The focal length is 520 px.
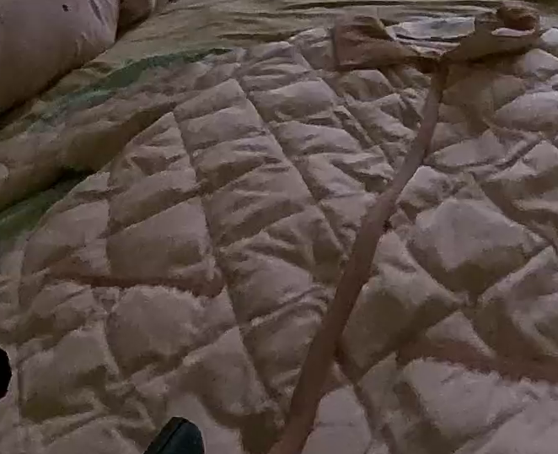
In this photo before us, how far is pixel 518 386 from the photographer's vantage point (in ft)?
0.626

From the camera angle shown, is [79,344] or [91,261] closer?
[79,344]

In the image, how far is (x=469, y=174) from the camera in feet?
1.043

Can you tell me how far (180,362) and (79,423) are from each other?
58 mm

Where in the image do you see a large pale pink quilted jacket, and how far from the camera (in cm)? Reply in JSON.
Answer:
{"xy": [417, 268], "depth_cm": 25.9}

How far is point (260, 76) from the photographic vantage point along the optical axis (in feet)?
1.719

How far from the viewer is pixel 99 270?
32.0cm

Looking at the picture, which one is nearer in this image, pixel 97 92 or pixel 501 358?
pixel 501 358

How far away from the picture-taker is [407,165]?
347mm

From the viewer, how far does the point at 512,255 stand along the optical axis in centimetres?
25.2

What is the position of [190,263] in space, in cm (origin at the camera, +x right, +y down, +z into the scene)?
(-5.2, 2.0, 30.0)

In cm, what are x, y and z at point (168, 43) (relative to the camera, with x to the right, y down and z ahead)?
(-20.7, -31.7, 85.6)

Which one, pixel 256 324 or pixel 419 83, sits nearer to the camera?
pixel 256 324

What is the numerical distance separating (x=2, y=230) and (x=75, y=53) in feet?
1.792

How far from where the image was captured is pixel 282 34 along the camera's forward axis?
0.719 m

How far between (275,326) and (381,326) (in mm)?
51

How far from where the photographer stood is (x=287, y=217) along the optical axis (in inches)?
12.35

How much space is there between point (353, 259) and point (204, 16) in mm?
807
